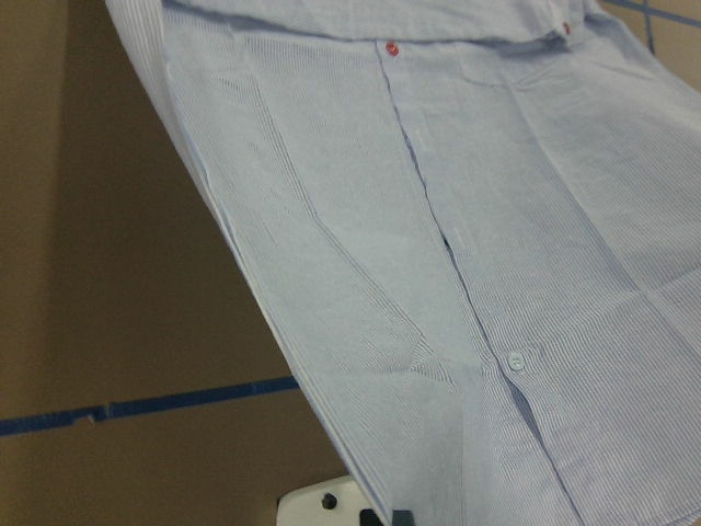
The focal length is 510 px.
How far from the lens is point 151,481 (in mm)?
344

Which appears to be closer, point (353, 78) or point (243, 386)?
point (243, 386)

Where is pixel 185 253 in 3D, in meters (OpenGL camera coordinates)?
(-0.120, 0.009, -0.368)

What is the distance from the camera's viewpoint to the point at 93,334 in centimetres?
33.9

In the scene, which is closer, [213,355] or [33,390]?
[33,390]

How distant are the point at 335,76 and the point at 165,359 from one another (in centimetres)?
25.0

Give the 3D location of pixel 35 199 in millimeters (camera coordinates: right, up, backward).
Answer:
(-206, 43, -332)

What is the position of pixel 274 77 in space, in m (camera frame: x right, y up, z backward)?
(-0.058, 0.143, -0.387)

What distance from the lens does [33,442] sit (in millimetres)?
317

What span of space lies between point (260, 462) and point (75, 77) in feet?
0.99

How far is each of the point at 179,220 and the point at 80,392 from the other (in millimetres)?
132

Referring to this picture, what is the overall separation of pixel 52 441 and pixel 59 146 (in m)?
0.19

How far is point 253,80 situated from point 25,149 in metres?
0.16

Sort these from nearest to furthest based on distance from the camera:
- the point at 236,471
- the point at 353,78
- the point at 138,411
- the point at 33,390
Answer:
the point at 33,390, the point at 138,411, the point at 236,471, the point at 353,78

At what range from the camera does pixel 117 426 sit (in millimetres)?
338

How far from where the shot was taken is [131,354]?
34.7cm

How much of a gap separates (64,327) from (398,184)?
0.25 m

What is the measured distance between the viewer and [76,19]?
353mm

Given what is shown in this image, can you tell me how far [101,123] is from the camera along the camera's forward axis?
0.35m

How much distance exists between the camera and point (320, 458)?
395mm

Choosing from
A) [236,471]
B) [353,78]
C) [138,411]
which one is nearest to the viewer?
[138,411]

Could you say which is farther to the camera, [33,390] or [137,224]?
[137,224]

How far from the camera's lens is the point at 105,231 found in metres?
0.35
